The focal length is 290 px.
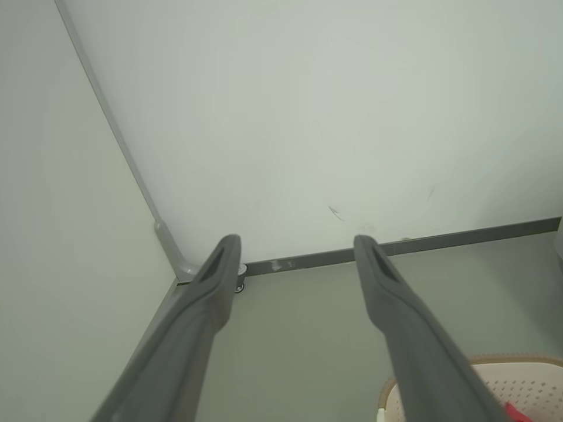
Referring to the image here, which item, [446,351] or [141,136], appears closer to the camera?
[446,351]

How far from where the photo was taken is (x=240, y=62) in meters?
0.632

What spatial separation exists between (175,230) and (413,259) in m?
0.694

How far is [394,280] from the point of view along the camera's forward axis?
0.283ft

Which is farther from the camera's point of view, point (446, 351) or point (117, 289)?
point (117, 289)

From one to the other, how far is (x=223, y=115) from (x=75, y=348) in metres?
0.545

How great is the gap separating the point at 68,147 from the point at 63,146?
0.012m

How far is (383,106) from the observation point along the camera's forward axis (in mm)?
654

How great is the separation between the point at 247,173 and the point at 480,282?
2.155 ft

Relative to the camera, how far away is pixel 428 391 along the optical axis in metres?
0.059

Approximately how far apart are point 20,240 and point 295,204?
0.559 meters

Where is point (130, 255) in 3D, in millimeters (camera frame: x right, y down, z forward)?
(-350, 104, 692)

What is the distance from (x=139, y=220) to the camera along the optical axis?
743 mm

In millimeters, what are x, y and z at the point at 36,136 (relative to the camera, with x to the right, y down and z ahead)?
(-422, -128, 505)

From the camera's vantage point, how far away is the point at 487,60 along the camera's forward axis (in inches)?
23.05

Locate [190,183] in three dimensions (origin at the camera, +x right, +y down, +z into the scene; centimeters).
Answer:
(-23.9, -7.1, 77.9)

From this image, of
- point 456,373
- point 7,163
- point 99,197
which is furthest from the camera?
point 99,197

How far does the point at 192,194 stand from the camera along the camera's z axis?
79.4 cm

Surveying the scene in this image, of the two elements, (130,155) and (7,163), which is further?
(130,155)

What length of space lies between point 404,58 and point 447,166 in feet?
0.965

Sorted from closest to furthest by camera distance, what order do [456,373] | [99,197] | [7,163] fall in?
[456,373], [7,163], [99,197]

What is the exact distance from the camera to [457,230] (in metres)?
0.806

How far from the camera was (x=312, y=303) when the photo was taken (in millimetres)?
759
